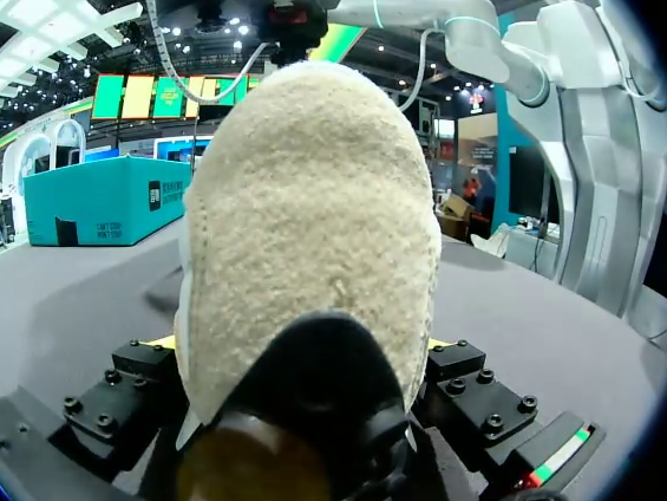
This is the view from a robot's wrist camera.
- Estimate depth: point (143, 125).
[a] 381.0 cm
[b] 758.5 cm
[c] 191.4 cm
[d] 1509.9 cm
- a
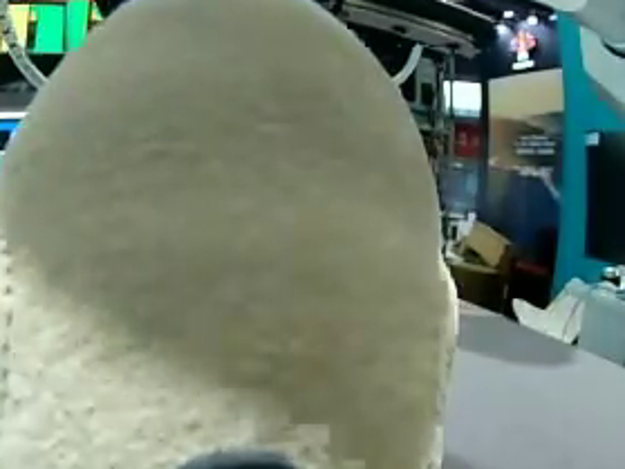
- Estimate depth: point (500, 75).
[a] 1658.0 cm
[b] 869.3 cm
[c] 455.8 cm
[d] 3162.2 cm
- c
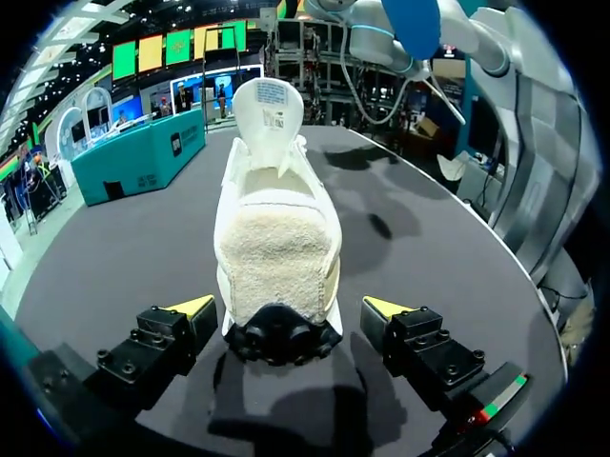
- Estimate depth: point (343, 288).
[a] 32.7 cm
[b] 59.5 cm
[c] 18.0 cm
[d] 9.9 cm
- c
